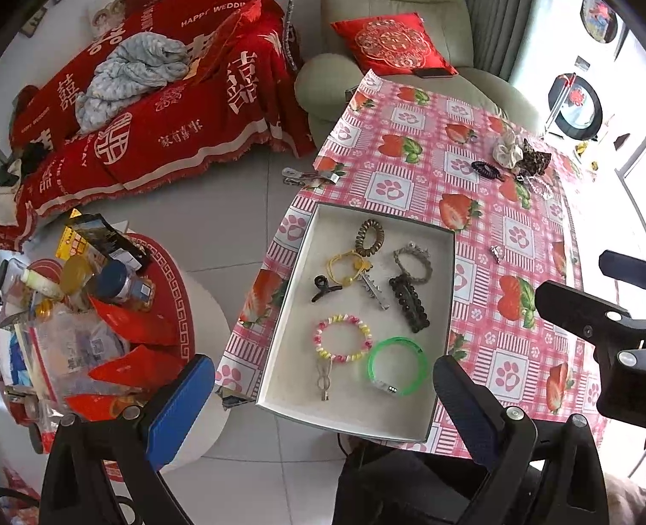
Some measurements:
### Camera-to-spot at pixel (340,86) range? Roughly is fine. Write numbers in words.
seventy centimetres

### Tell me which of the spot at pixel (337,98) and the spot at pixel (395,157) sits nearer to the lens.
the spot at pixel (395,157)

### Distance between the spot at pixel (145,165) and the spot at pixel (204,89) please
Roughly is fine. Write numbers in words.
forty-seven centimetres

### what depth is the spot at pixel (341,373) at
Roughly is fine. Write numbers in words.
thirty-one centimetres

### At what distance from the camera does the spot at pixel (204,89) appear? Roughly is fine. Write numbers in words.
eighty-two centimetres

